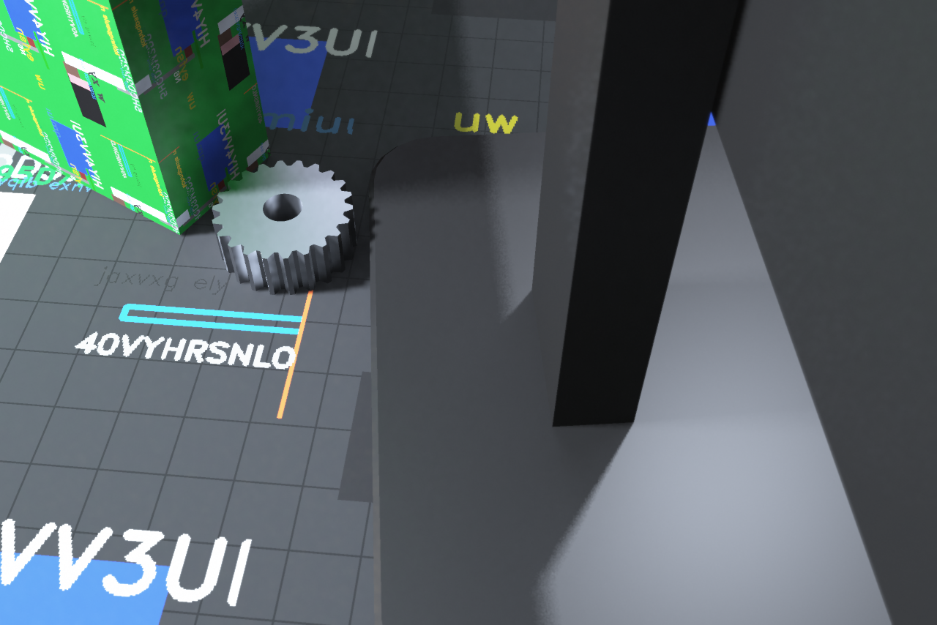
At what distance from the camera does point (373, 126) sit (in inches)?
15.95

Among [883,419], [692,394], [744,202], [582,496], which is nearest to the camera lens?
[883,419]

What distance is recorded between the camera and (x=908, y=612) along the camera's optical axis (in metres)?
0.138

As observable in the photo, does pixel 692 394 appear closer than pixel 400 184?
Yes

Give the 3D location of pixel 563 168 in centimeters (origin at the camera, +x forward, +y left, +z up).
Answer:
(25.6, -2.4, 3.7)

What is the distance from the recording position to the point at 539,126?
40.6cm

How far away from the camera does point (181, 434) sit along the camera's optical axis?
0.311 m

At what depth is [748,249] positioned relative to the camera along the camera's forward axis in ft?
1.147

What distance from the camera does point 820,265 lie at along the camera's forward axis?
0.532ft

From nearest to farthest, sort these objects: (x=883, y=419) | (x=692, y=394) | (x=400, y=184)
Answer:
(x=883, y=419)
(x=692, y=394)
(x=400, y=184)

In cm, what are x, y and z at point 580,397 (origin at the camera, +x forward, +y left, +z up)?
(29.1, -3.3, -2.5)

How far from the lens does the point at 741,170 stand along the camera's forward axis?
7.81 inches

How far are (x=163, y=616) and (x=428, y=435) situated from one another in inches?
3.52

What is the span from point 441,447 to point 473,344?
0.132 feet

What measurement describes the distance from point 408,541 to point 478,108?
0.202m

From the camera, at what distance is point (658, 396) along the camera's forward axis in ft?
1.016

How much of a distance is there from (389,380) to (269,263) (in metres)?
0.061

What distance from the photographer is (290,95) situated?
41.7 centimetres

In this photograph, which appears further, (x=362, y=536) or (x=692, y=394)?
(x=692, y=394)

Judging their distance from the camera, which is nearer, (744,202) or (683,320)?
(744,202)

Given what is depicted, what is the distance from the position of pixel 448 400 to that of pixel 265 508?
6.3 centimetres

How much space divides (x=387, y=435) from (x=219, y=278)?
0.096 metres

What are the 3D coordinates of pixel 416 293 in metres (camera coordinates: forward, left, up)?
(0.335, 0.017, 0.006)
